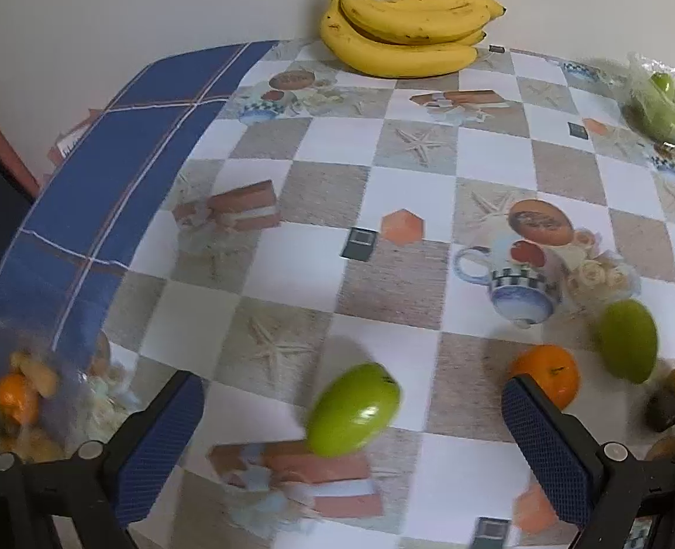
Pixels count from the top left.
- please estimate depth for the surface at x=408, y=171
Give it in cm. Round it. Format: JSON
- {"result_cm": 26}
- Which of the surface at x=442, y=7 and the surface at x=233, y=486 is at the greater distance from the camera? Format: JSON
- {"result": "surface at x=442, y=7"}
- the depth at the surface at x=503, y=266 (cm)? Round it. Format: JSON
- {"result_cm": 22}
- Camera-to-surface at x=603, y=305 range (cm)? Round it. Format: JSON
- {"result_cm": 19}
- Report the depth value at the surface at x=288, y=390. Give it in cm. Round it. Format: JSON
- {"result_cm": 20}
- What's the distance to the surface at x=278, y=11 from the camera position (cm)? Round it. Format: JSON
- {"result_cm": 38}
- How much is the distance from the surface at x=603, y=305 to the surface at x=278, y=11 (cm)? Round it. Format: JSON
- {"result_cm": 49}
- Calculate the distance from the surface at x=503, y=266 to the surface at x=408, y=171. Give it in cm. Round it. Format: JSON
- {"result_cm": 10}
